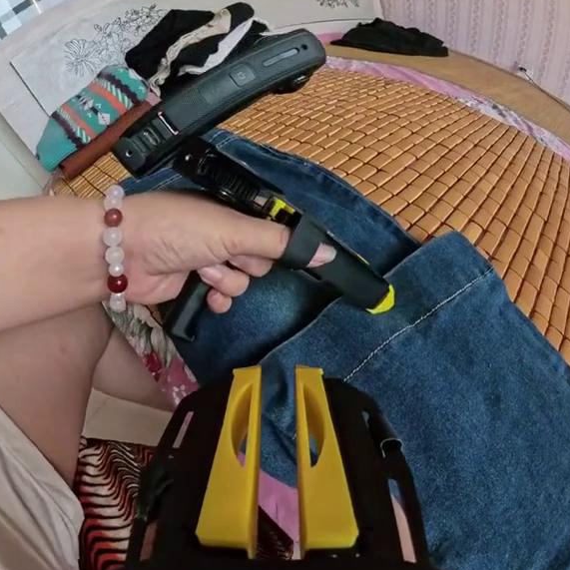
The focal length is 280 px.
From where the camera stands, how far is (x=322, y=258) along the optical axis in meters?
0.176

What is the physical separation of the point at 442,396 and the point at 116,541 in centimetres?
32.3

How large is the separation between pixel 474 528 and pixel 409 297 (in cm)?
17.7

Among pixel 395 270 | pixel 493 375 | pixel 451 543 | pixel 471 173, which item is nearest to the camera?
pixel 451 543

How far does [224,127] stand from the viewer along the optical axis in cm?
54.9

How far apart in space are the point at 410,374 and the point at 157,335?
25.5cm

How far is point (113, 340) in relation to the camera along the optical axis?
0.402m

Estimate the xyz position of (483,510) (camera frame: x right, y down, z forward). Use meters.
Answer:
(0.133, 0.130, 0.111)

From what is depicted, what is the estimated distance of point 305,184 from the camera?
336mm

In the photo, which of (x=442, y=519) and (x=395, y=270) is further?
(x=395, y=270)

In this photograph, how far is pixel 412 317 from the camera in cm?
20.7

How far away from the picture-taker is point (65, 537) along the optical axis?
0.442 feet

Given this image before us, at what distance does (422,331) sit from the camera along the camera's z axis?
198mm

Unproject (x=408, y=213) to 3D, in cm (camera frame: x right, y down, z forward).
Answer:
(15.0, -9.5, 33.2)

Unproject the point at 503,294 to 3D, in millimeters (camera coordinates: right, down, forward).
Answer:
(203, -5, 220)

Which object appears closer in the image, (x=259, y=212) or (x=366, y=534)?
(x=366, y=534)

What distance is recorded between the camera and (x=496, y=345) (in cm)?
18.5

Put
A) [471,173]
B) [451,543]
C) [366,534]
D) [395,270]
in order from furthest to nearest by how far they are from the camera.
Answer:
[471,173] → [395,270] → [451,543] → [366,534]

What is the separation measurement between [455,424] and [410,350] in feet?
0.202

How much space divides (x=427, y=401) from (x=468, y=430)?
3.6cm

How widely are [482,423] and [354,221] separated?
0.221m

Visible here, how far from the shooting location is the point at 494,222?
12.85 inches

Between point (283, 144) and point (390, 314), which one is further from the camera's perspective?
point (283, 144)
